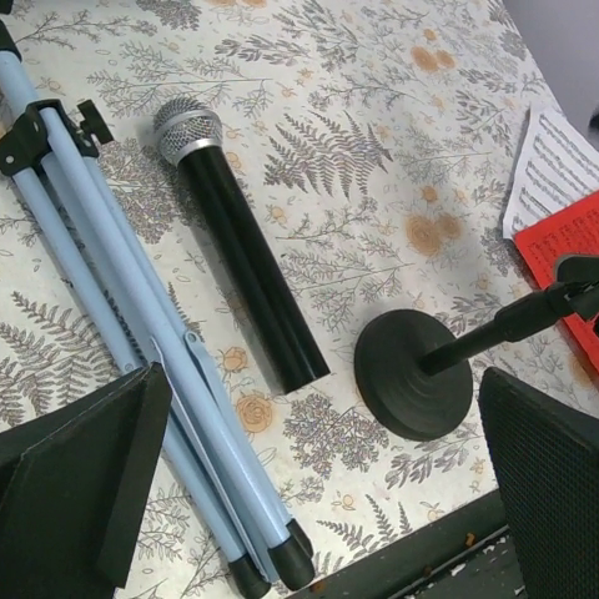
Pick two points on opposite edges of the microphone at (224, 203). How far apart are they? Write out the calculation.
Real size: about 22.4 cm
Edge pixels: (170, 100), (317, 378)
Apparent size = sqrt((317 - 170)^2 + (378 - 100)^2) = 314 px
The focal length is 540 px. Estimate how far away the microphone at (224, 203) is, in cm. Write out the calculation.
Depth = focal length * real size / apparent size = 540 * 22.4 / 314 = 38.5 cm
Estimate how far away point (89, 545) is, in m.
0.10
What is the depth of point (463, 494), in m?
0.42
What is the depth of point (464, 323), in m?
0.50
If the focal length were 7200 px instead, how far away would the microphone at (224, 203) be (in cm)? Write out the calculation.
Depth = focal length * real size / apparent size = 7200 * 22.4 / 314 = 513.6 cm
